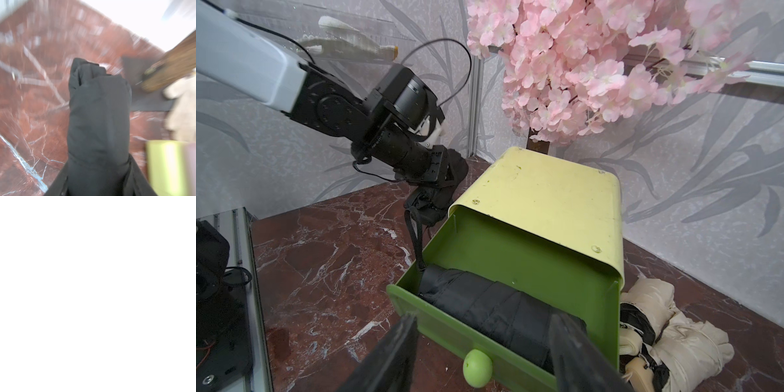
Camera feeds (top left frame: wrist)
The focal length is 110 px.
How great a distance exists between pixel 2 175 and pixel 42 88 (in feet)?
0.457

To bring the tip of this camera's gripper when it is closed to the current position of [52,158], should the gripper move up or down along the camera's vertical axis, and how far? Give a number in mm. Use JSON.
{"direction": "down", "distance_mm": 45}

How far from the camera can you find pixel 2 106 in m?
0.194

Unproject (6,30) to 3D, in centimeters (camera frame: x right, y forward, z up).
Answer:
(-19.8, 24.2, 13.6)

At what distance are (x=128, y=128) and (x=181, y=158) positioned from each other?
5.38 inches

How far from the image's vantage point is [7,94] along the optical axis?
0.664 feet

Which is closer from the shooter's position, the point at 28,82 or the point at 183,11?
the point at 28,82

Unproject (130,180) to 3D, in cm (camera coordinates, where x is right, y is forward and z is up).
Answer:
(1.9, 6.4, -4.6)

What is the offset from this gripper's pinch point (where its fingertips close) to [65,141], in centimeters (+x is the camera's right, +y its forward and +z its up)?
(-6.2, 10.5, -2.3)

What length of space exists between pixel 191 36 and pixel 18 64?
309 mm

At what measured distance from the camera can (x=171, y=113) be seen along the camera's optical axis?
0.277 metres

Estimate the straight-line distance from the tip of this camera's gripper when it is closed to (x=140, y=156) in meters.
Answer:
0.165

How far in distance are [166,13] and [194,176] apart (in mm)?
371

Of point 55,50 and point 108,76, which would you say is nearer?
point 108,76

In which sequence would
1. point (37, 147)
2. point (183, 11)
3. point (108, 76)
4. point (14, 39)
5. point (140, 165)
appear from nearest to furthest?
point (108, 76) < point (37, 147) < point (140, 165) < point (14, 39) < point (183, 11)

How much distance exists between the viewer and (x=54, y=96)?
8.72 inches

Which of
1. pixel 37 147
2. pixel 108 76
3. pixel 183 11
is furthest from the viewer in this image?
pixel 183 11

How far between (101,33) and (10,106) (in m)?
0.272

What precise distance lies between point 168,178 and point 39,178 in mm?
198

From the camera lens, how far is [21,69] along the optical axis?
0.733 feet

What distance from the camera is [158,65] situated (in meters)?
0.221

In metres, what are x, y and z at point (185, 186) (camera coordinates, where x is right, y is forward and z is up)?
(0.112, 0.137, -0.106)

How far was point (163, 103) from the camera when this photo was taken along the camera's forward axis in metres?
0.280

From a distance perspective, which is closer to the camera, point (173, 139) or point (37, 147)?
point (37, 147)

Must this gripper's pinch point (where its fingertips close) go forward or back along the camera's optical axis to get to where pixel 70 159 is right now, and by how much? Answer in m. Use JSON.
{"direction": "back", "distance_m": 0.025}

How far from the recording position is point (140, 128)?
0.802 ft

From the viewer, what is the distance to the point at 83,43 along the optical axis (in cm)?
28.4
